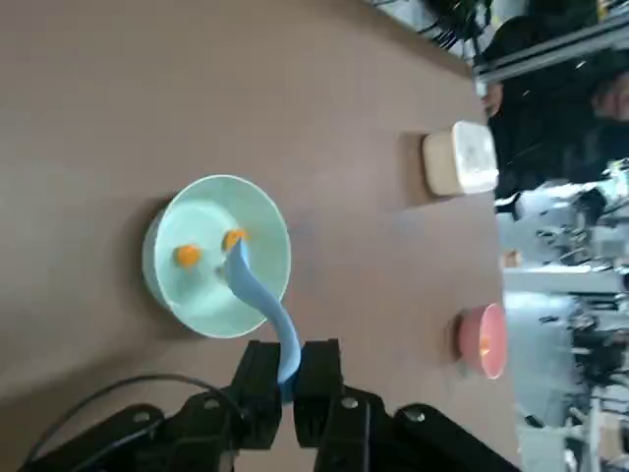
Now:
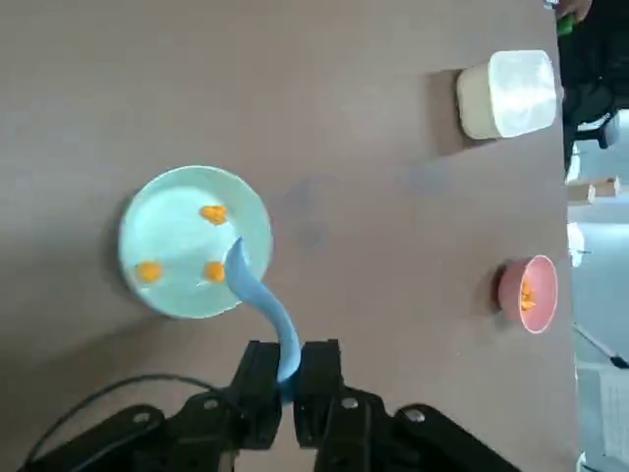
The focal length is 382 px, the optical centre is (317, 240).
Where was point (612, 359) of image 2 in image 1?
[527, 418]
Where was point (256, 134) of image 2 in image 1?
[267, 161]
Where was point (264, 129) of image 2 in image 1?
[275, 158]
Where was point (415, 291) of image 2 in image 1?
[394, 333]
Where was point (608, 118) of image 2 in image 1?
[516, 197]
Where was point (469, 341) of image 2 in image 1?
[437, 388]
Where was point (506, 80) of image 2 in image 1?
[465, 146]
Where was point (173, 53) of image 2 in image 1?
[201, 72]
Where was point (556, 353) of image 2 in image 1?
[502, 404]
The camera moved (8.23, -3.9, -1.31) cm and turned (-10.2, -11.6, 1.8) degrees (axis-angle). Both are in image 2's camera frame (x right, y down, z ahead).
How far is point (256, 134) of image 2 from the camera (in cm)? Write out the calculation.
Same point in image 1: (267, 161)
Lens distortion: small
Without the rotation = (267, 161) rotated by (10.2, 11.6, -1.8) degrees = (341, 88)
Disparity in x = 341 − 256 = 85 px
Pixels from centre = 341 − 317 = 24 px
Depth = (focal length × move right − pixels from centre × move ahead) ÷ disparity = (382 × 8.23 − 24 × (-1.31)) ÷ 85 = (3143.86 − (-31.44)) ÷ 85 = 3175.3 ÷ 85 = 37.4 cm
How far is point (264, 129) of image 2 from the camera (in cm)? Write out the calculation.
Same point in image 1: (275, 158)
Lens distortion: small
Without the rotation = (275, 158) rotated by (10.2, 11.6, -1.8) degrees = (349, 84)
Disparity in x = 349 − 264 = 85 px
Pixels from centre = 349 − 317 = 32 px
Depth = (focal length × move right − pixels from centre × move ahead) ÷ disparity = (382 × 8.23 − 32 × (-1.31)) ÷ 85 = (3143.86 − (-41.92)) ÷ 85 = 3185.78 ÷ 85 = 37.5 cm
